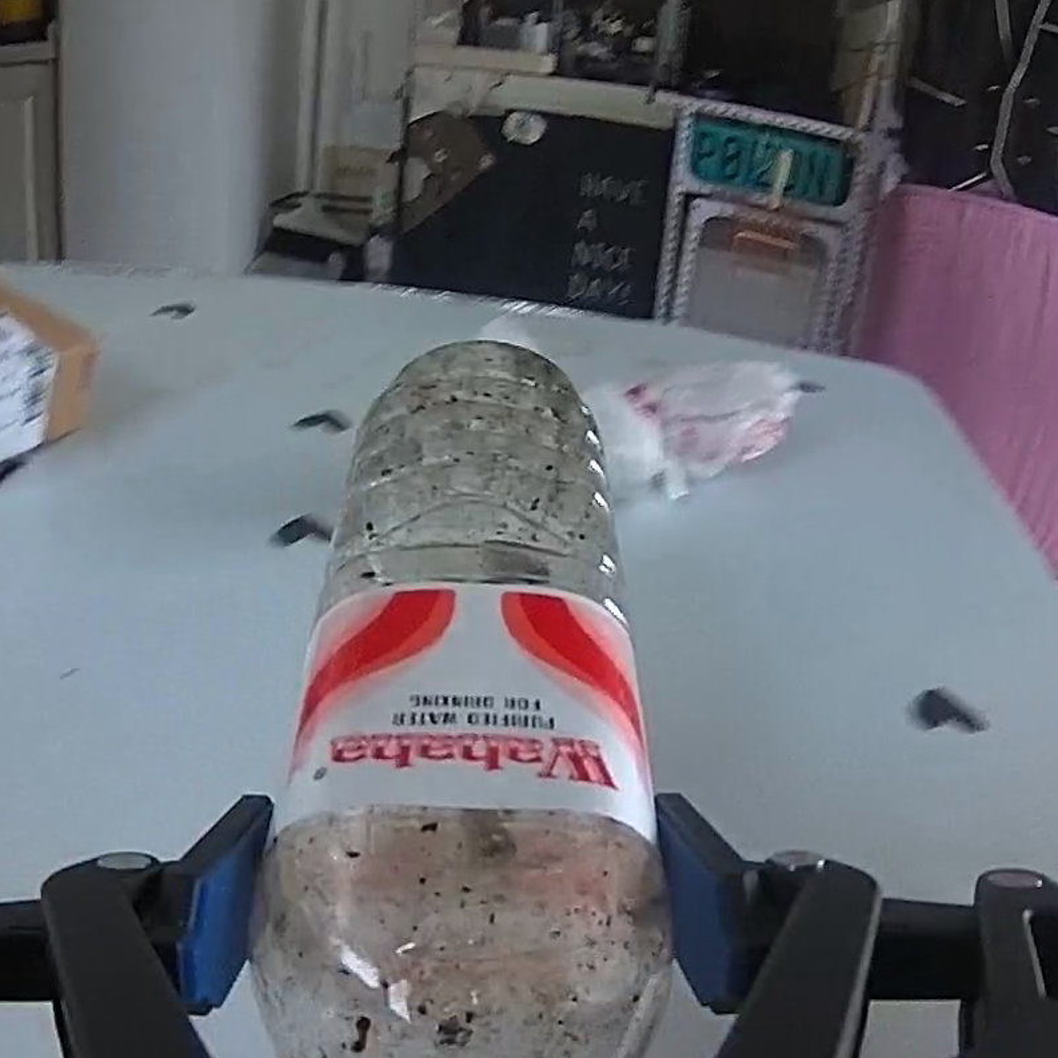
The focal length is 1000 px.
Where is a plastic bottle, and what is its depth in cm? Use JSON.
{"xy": [462, 891], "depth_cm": 11.2}
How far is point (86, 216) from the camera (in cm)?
223.1
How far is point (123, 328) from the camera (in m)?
0.618
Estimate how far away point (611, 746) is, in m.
0.129
